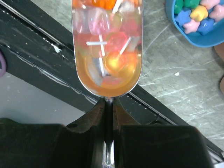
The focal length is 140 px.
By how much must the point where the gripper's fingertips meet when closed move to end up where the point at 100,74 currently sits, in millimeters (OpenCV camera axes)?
(-7, -27, -28)

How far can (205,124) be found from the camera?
38.1 cm

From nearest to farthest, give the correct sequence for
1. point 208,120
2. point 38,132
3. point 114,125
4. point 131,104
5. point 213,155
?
1. point 38,132
2. point 114,125
3. point 131,104
4. point 208,120
5. point 213,155

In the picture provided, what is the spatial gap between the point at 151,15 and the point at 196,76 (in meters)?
0.16

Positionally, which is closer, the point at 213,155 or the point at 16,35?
the point at 16,35

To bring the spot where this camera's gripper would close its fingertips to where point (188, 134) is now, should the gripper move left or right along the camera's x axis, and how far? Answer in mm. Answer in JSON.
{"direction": "right", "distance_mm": 23}

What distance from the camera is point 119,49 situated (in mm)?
115

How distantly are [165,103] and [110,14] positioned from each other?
275 mm

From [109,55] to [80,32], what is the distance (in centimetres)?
3.0

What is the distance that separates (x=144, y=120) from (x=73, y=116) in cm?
18.8

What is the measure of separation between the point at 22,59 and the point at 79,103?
0.490ft

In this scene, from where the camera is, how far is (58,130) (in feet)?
0.11

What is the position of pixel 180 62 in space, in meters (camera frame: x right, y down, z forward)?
(0.125, -0.040, 0.260)

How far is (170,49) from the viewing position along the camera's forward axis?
245mm

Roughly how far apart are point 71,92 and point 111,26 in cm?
23.0

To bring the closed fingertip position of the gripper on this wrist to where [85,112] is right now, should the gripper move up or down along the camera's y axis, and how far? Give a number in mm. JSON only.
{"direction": "down", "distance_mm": 56}

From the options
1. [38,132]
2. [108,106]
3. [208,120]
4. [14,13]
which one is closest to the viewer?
[38,132]

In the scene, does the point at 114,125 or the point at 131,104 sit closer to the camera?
the point at 114,125

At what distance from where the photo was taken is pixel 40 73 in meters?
0.28

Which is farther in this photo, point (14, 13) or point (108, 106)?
point (14, 13)

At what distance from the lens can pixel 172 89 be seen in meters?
0.30

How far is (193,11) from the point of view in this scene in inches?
7.39

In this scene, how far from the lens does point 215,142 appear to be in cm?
43.8

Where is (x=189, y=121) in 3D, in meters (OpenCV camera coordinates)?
(0.206, 0.105, 0.374)

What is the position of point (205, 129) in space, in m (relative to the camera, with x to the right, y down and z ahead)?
(0.265, 0.137, 0.398)

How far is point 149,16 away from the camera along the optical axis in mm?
211

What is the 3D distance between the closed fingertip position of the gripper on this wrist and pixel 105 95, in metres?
0.03
